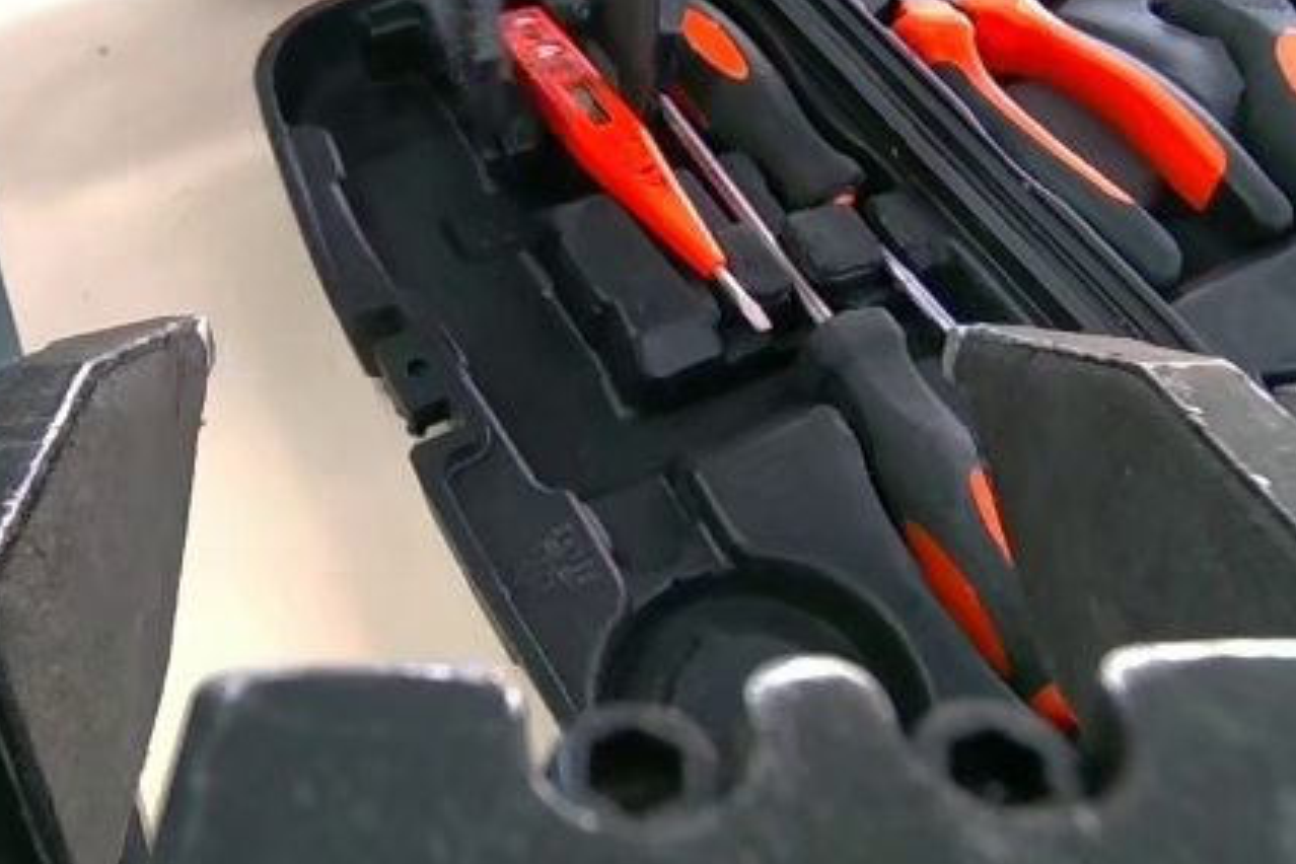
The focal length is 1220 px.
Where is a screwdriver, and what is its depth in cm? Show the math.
Pixel: (926, 466)
Edge pixels: (850, 425), (926, 380)
Apparent size = sqrt((926 - 850)**2 + (425 - 380)**2) = 88 px
True size ~ 1.8 cm
Depth = focal length * true size / apparent size = 1220 * 1.8 / 88 = 25.0 cm
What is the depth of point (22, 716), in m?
0.061
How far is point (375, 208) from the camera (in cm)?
28.9
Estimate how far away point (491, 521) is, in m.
0.231
